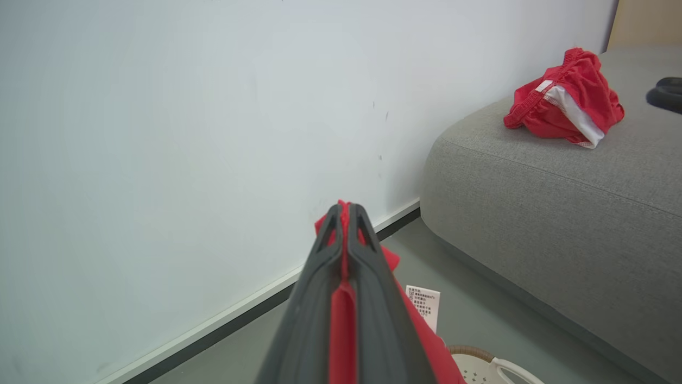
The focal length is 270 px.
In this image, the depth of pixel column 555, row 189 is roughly 36.6 cm.
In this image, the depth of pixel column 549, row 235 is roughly 37.6 cm.
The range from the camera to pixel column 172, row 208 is 43.0 cm.
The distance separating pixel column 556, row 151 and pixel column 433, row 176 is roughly 20.8 cm.
